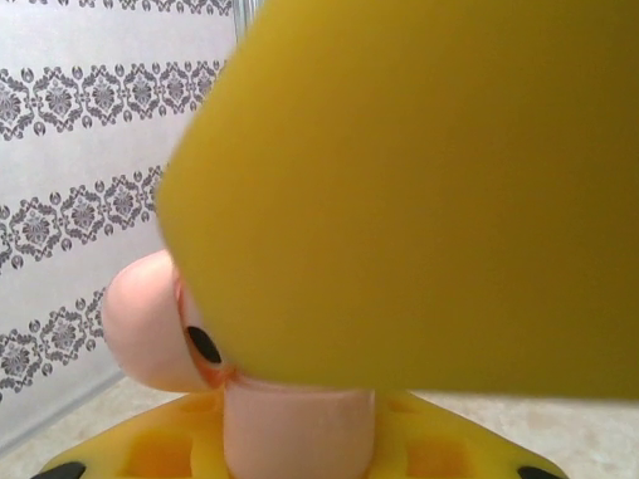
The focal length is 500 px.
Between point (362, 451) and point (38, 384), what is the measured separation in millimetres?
596

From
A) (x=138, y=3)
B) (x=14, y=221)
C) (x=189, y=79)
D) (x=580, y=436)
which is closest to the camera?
(x=580, y=436)

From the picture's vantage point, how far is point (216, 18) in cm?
73.2

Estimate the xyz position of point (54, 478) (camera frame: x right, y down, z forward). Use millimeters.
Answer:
(-35, 32, 64)

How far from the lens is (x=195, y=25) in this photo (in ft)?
2.28

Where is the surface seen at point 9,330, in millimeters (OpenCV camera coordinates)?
(-333, 97, 514)

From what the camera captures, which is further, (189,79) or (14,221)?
(189,79)

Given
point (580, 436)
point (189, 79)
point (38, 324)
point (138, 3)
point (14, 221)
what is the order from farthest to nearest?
1. point (189, 79)
2. point (138, 3)
3. point (38, 324)
4. point (14, 221)
5. point (580, 436)

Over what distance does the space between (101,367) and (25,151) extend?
28.3 cm

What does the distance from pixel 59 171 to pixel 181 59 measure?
24.5 cm

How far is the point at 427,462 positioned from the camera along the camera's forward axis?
7.5 centimetres

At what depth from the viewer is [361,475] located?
0.07 m

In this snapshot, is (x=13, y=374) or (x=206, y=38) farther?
(x=206, y=38)

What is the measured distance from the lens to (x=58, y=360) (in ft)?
1.86

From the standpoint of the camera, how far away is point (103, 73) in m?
0.58

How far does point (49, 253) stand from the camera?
54.4 cm

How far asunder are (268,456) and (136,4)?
673mm

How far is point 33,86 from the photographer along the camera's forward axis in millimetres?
508

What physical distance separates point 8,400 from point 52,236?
183 millimetres

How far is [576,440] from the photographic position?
18.45 inches

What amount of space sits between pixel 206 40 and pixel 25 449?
574 mm

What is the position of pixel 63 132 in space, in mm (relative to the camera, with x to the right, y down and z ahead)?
(-291, -121, 544)

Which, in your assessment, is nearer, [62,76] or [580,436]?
[580,436]
